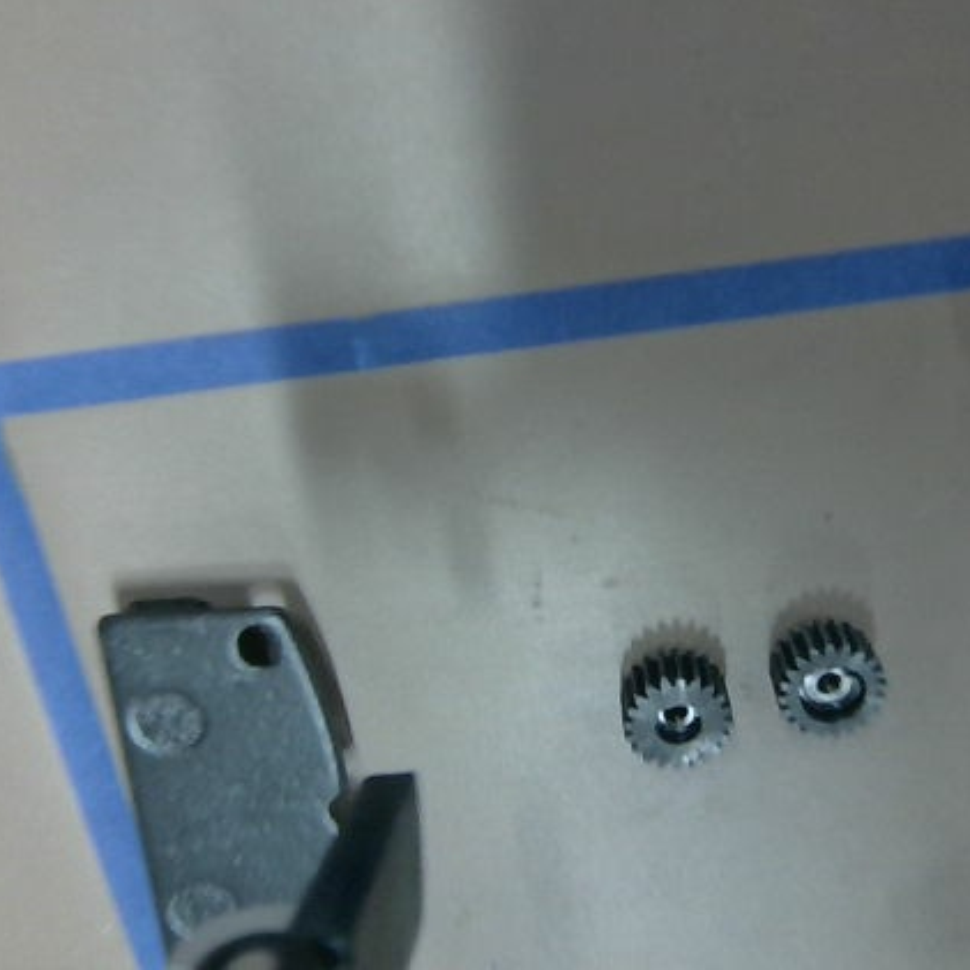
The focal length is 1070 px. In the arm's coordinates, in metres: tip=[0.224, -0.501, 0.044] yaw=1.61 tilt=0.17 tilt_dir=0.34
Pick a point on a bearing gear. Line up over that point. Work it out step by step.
Bearing gear: at (676, 703)
Spot straight below the gripper: (668, 632)
Gap right in the image ≈ 0.002 m
Gap up in the image ≈ -0.012 m
Image right, in the arm's axes = (cos(yaw), sin(yaw)) = (cos(1.61), sin(1.61)) = (-0.039, 0.999)
Image up, in the arm's axes = (-sin(yaw), cos(yaw)) = (-0.999, -0.039)
Move = gap right × image right + gap up × image up = 0.002 × (-0.039, 0.999) + (-0.012) × (-0.999, -0.039) = (0.012, 0.002) m
Target = tip + move = (0.224, -0.501) + (0.012, 0.002) = (0.236, -0.499) m
Length of the move = √(0.012² + 0.002²) = 0.012 m
Lined up already (within 0.02 m)? 0.012 < 0.02, so yes
